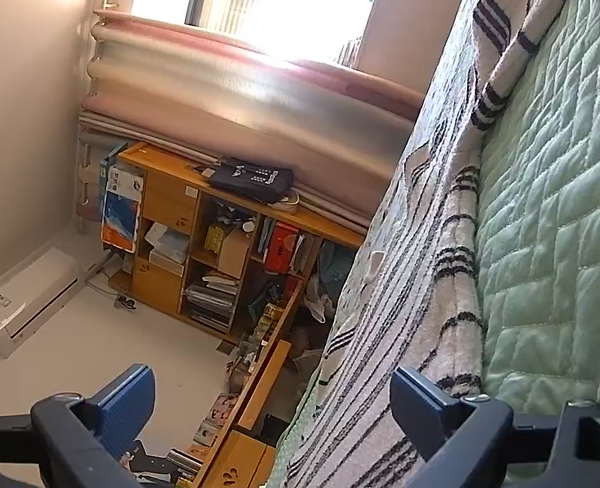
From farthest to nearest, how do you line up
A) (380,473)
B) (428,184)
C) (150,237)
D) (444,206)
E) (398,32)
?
(150,237) > (398,32) > (428,184) > (444,206) > (380,473)

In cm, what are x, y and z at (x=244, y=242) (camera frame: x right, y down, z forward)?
(-30.8, -1.1, 262.5)

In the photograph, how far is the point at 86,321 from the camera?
8.809 ft

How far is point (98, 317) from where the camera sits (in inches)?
108.38

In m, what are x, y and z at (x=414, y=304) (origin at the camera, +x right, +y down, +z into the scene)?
(0.070, 0.036, 0.283)

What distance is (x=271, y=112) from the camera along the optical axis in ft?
8.305

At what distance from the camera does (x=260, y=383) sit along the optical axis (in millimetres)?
2073

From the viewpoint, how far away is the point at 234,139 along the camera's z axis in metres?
2.612

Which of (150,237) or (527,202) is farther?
(150,237)

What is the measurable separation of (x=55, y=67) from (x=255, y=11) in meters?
1.388

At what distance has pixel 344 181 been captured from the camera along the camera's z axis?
250.2 cm

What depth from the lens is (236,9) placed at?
9.910ft

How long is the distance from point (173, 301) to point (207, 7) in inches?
81.76

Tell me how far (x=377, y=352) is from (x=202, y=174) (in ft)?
7.772

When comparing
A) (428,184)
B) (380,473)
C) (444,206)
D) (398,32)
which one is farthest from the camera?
(398,32)

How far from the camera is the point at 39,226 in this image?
2.844 m

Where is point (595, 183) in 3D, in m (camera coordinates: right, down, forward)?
(0.084, -0.018, 0.116)

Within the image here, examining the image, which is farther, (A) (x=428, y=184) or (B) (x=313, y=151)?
(B) (x=313, y=151)

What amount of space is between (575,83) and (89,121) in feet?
10.312

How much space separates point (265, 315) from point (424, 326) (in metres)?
2.433

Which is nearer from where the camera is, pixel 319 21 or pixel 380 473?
pixel 380 473

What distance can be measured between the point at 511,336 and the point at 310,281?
97.59 inches

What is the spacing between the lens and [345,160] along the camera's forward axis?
2.429 meters
